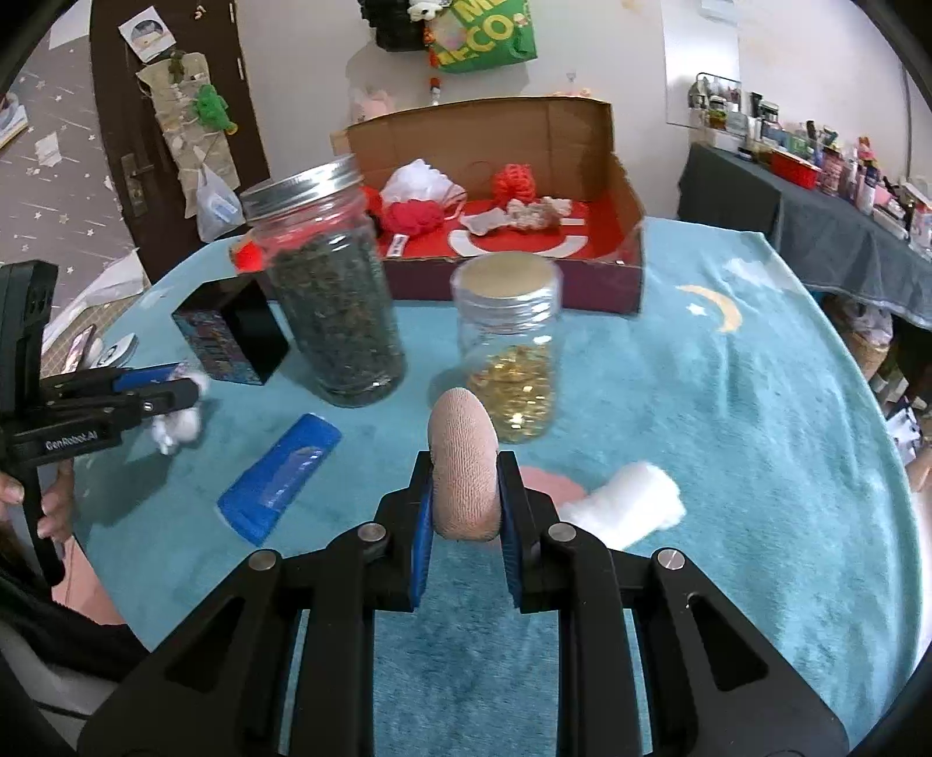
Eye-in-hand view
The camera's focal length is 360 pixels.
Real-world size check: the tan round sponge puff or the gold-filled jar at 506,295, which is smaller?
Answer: The tan round sponge puff.
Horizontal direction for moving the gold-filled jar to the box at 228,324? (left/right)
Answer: Left.
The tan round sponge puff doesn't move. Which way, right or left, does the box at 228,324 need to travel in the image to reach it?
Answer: Right.
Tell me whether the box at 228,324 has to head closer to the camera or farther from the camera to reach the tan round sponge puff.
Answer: Closer.
